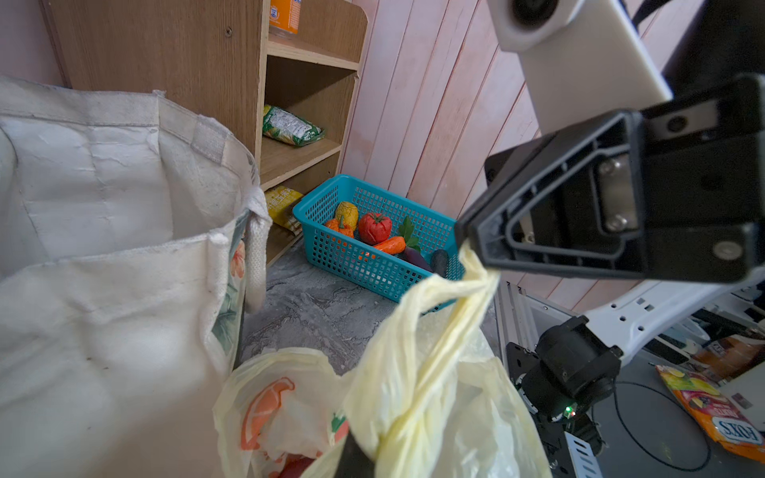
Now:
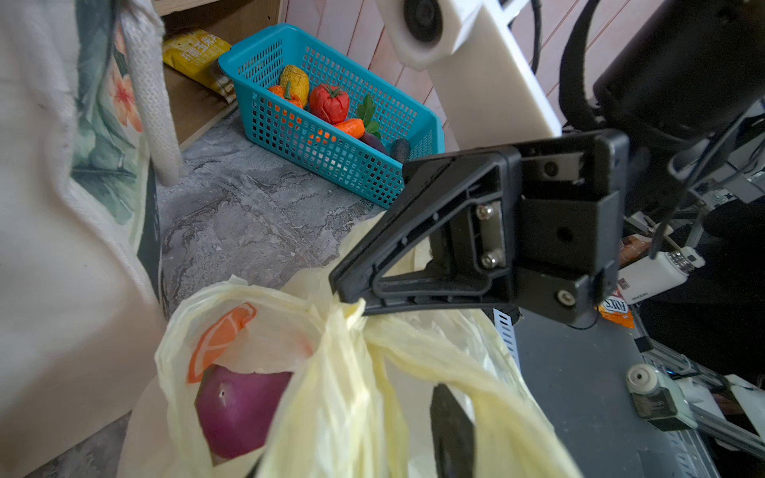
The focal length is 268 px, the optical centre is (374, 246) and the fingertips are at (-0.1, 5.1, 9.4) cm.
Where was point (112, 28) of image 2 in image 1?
[244, 229]
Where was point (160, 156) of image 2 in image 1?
[252, 295]
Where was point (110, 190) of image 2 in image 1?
[223, 329]
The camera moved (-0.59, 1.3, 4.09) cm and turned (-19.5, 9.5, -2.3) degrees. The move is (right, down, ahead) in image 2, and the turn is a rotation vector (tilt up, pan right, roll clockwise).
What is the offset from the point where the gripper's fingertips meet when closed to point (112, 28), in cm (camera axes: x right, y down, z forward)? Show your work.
Same point in image 1: (244, 229)
Lens distortion: small, but non-square pixels can throw off triangulation
Estimated depth ≈ 11.4 cm
Right of the camera ≈ -11.2 cm
Down from the camera ≈ -8.7 cm
Offset = (right, down, depth) - fingertips = (-11.2, -8.7, 11.4) - (-0.1, 5.1, 9.4) = (-11.1, -13.8, 2.0) cm
Is that point where the fingertips would close? no
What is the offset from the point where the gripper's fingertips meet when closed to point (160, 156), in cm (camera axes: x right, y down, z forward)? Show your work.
Same point in image 1: (252, 295)
Lens distortion: small, but non-square pixels can throw off triangulation
Estimated depth ≈ 17.1 cm
Right of the camera ≈ -13.7 cm
Down from the camera ≈ -5.4 cm
Offset = (right, down, depth) - fingertips = (-13.7, -5.4, 17.1) - (-0.1, 5.1, 9.4) = (-13.6, -10.5, 7.7) cm
Is that point where the fingertips would close? no
